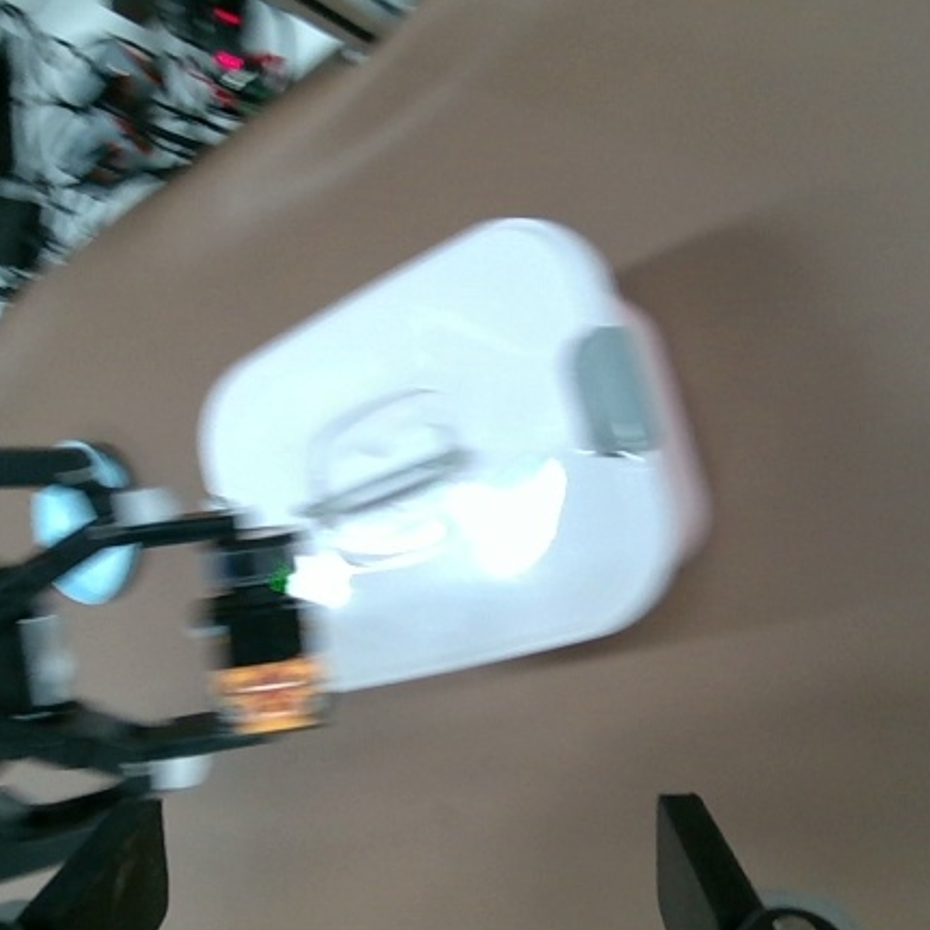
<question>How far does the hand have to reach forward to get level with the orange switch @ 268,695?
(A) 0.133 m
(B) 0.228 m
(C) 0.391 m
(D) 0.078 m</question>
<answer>A</answer>
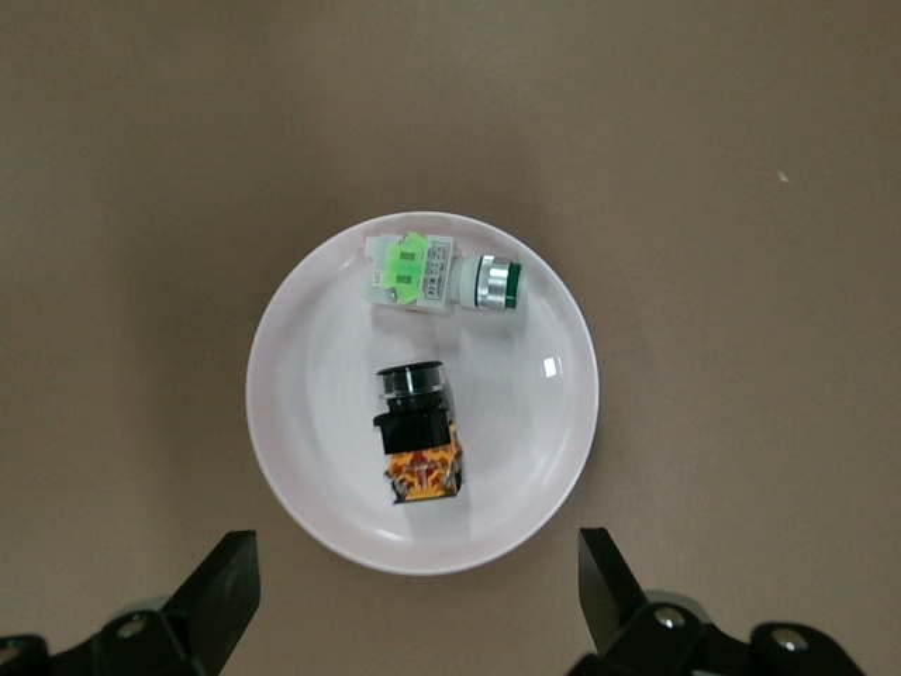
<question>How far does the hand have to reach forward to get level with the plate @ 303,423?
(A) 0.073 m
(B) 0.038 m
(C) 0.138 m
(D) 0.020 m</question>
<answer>C</answer>
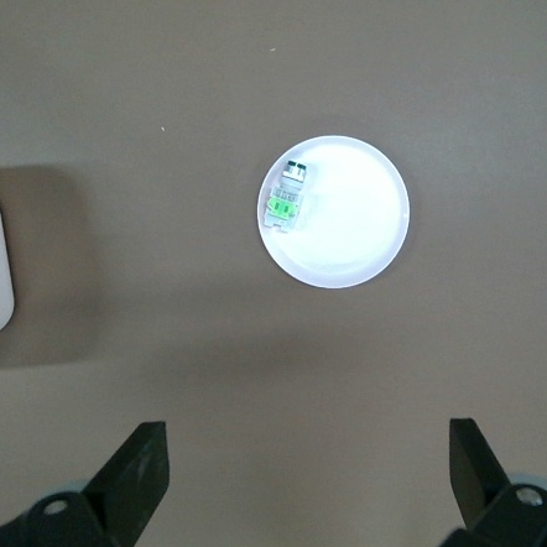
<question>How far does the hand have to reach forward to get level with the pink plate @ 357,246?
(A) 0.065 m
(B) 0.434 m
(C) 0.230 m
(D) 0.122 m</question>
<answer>B</answer>
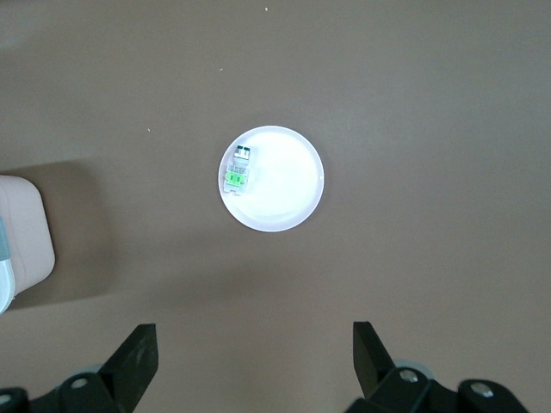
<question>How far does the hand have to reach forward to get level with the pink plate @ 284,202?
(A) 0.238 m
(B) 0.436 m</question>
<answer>B</answer>
